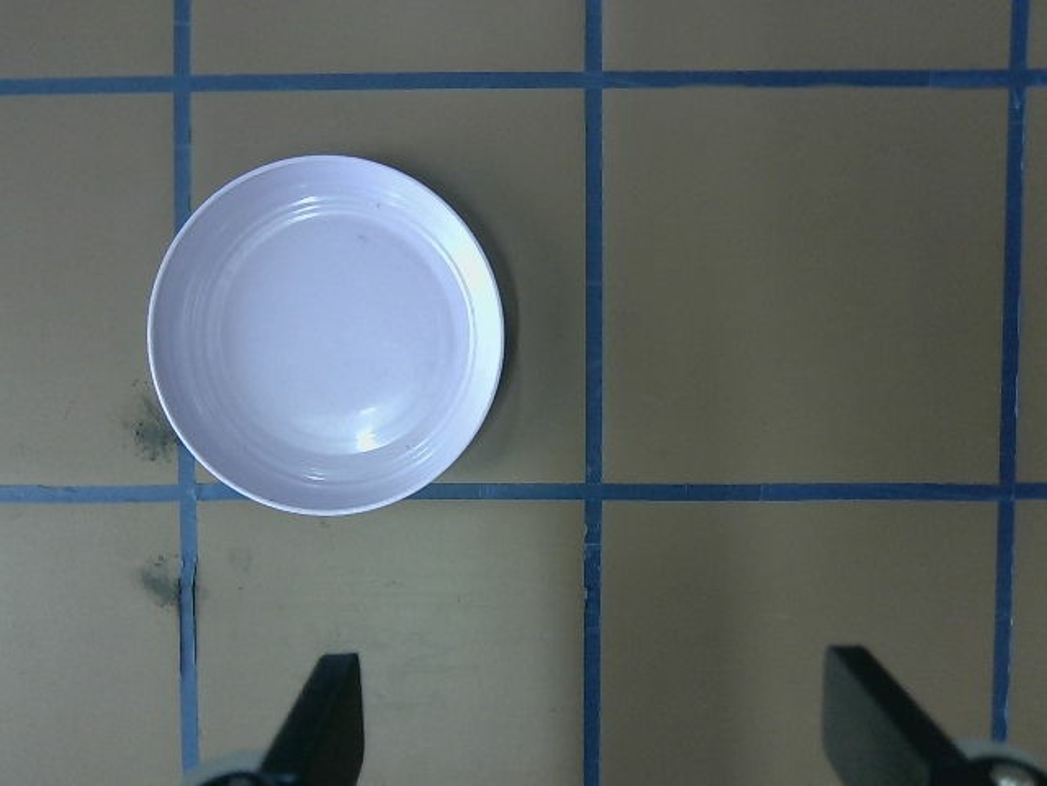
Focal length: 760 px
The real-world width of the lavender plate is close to 20.0 cm.
